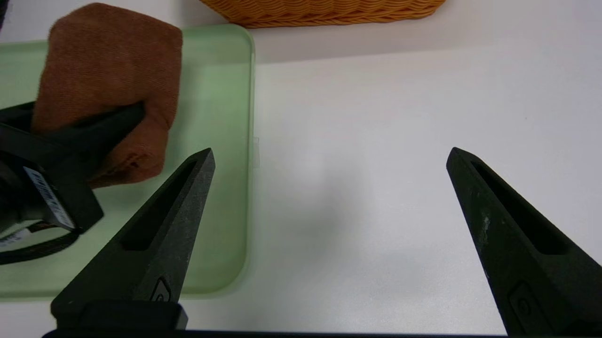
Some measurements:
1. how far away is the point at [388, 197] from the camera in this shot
10.4 inches
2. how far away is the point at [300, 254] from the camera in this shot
10.0 inches
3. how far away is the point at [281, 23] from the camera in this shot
12.8 inches
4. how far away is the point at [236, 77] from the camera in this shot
12.3 inches
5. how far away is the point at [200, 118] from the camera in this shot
11.9 inches
